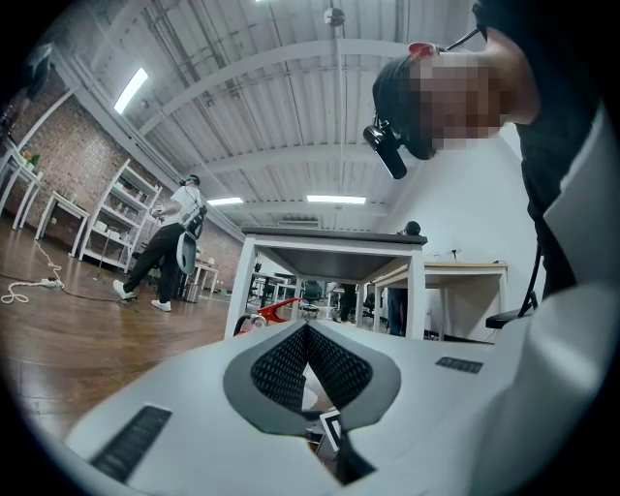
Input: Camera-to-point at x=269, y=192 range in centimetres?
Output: 377
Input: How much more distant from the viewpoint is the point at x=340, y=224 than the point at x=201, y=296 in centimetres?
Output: 220
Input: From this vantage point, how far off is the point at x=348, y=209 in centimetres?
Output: 380
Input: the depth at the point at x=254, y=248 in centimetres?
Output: 62
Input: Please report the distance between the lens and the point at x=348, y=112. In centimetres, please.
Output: 168
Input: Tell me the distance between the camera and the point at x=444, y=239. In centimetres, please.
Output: 163
